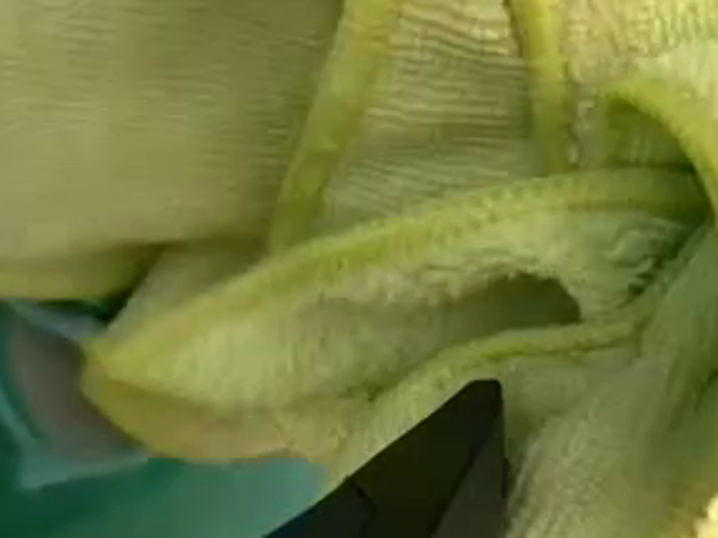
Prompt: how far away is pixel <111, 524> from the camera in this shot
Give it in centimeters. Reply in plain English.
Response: In camera coordinates, pixel <111, 524> has a depth of 21.1 centimeters.

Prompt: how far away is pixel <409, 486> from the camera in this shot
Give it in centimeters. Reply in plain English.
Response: In camera coordinates, pixel <409, 486> has a depth of 7.3 centimeters.

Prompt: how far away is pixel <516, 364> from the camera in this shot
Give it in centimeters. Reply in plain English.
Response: In camera coordinates, pixel <516, 364> has a depth of 9.6 centimeters.

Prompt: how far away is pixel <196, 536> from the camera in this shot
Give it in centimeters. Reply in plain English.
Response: In camera coordinates, pixel <196, 536> has a depth of 22.4 centimeters.

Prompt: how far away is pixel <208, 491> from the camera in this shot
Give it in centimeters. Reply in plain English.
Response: In camera coordinates, pixel <208, 491> has a depth of 22.3 centimeters.

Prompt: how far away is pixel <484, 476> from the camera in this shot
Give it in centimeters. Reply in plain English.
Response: In camera coordinates, pixel <484, 476> has a depth of 8.4 centimeters.

